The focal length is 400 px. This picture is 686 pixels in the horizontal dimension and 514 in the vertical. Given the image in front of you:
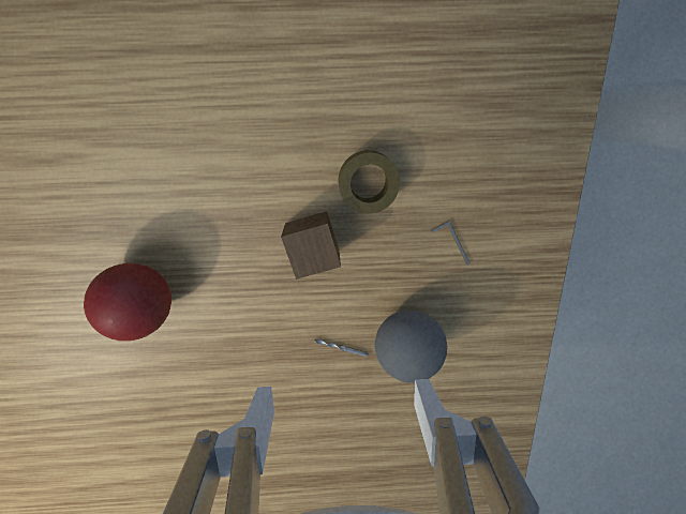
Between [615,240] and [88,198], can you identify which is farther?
[615,240]

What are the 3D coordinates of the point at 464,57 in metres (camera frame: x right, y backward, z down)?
(0.097, -0.318, -0.159)

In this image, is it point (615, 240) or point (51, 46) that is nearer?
point (51, 46)

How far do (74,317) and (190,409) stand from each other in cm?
14.9

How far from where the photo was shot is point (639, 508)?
1.69m

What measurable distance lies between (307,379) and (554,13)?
394mm

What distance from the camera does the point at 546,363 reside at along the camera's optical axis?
0.43 meters

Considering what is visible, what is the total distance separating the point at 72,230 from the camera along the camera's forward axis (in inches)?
13.95

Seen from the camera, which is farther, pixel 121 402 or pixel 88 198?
pixel 121 402

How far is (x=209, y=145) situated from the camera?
33.3 centimetres

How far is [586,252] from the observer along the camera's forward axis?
1.25 m

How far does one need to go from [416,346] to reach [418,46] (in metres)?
0.24

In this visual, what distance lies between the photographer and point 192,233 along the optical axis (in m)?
0.36

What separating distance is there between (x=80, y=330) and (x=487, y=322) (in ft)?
1.32

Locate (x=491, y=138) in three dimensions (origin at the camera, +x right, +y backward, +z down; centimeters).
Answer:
(12.7, -34.2, -10.1)

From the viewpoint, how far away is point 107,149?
13.03 inches

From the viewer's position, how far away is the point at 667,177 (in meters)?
1.17
